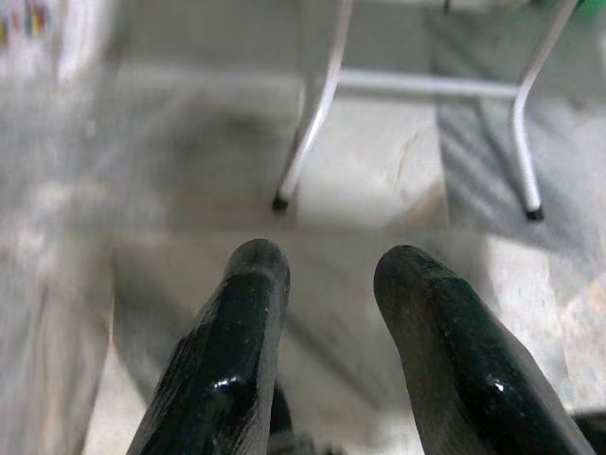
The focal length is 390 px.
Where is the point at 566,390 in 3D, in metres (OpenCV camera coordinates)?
(0.460, 0.289, 0.682)

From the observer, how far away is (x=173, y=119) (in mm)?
794

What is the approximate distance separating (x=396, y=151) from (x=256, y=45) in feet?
1.274

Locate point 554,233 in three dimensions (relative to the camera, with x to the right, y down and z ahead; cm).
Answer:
(48.7, 1.3, 75.7)

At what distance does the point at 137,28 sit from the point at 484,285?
2.891 ft

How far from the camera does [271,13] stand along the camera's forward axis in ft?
2.841

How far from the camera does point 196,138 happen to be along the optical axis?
792 millimetres

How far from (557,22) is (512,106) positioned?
142mm

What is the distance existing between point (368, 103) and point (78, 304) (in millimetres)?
658

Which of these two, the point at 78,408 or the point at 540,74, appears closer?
the point at 78,408

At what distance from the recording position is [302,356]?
0.639m

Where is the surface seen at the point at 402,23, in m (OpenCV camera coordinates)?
(0.218, -0.465, 0.877)

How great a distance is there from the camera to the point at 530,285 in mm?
722

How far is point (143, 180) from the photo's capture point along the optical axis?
2.405 feet

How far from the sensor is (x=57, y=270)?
63.4 cm

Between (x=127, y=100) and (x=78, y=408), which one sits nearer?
(x=78, y=408)

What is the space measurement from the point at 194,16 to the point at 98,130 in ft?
1.112

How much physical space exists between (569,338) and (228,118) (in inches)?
30.93

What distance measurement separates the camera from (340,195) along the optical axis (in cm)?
74.0

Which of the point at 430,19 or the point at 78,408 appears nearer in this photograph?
the point at 78,408

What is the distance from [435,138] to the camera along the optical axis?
0.789 metres
